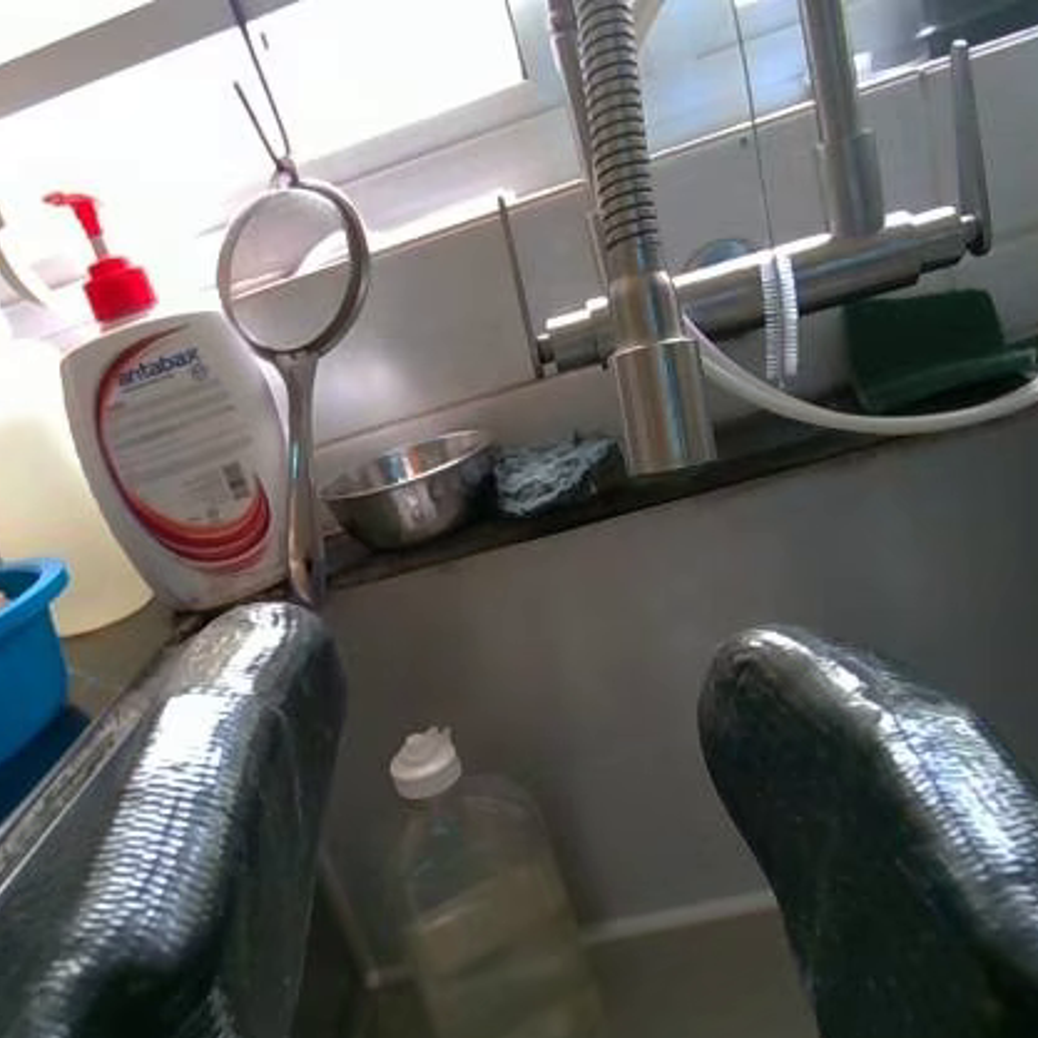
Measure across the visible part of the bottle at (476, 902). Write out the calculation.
Physical span ≈ 7.3 cm
Opposite edges: (406, 926), (559, 875)
Span in pixels = √((559 − 406)² + (926 − 875)²) = 161 px
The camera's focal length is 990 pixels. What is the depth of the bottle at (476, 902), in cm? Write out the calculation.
Depth = focal length × physical span ÷ span in pixels = 990 × 7.3 ÷ 161 = 44.9 cm
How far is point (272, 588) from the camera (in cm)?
46.3
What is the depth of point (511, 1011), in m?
0.45
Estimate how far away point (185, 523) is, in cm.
45.2
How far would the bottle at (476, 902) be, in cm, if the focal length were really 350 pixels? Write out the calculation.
Depth = focal length × physical span ÷ span in pixels = 350 × 7.3 ÷ 161 = 15.9 cm
